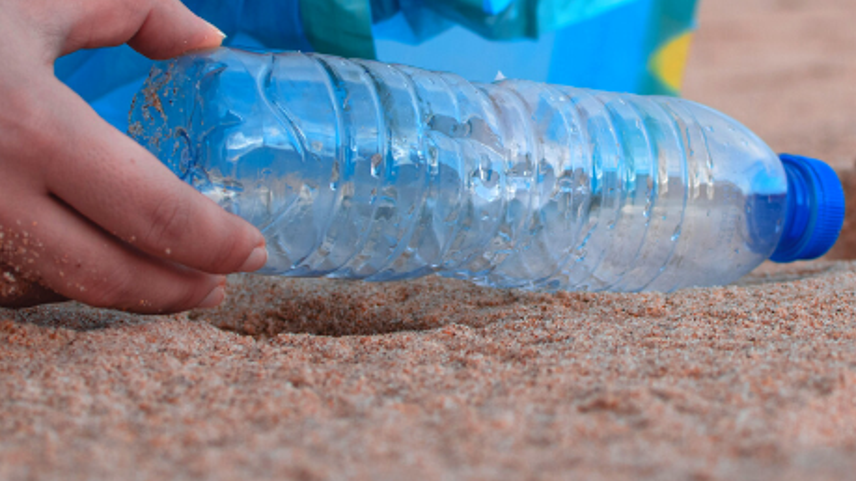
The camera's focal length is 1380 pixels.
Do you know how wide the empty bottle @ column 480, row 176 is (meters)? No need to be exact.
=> 0.06 m
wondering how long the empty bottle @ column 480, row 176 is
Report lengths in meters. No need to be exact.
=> 0.20 m
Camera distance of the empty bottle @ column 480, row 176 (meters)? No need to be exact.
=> 0.40 m
